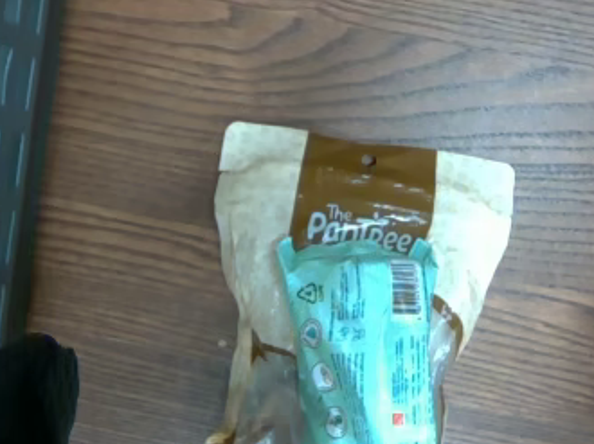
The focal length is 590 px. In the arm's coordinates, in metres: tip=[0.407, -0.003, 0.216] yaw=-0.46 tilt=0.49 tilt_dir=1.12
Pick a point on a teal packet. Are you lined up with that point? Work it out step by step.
Teal packet: at (360, 288)
Where the gripper would land: (350, 249)
Gap right in the picture ≈ 0.005 m
Gap up in the picture ≈ -0.017 m
Picture right, in the arm's axes = (cos(yaw), sin(yaw)) = (cos(-0.46), sin(-0.46)) = (0.896, -0.444)
Picture up, in the arm's axes = (-sin(yaw), cos(yaw)) = (0.444, 0.896)
Move = gap right * picture right + gap up * picture up = 0.005 * (0.896, -0.444) + (-0.017) * (0.444, 0.896) = (-0.003, -0.017) m
Goal = tip + move = (0.407, -0.003) + (-0.003, -0.017) = (0.404, -0.020) m
Length of the move = sqrt((-0.003)^2 + (-0.017)^2) = 0.017 m
Lined up (within 0.02 m)? 0.017 < 0.02, so yes
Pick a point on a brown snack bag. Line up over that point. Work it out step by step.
Brown snack bag: at (321, 189)
Where the gripper would land: (350, 249)
Gap right in the picture ≈ -0.015 m
Gap up in the picture ≈ 0.028 m
Picture right, in the arm's axes = (cos(yaw), sin(yaw)) = (cos(-0.46), sin(-0.46)) = (0.896, -0.444)
Picture up, in the arm's axes = (-sin(yaw), cos(yaw)) = (0.444, 0.896)
Move = gap right * picture right + gap up * picture up = -0.015 * (0.896, -0.444) + 0.028 * (0.444, 0.896) = (-0.001, 0.032) m
Goal = tip + move = (0.407, -0.003) + (-0.001, 0.032) = (0.406, 0.029) m
Length of the move = sqrt((-0.001)^2 + 0.032^2) = 0.032 m
Lined up already (within 0.02 m)? 0.032 >= 0.02, so no
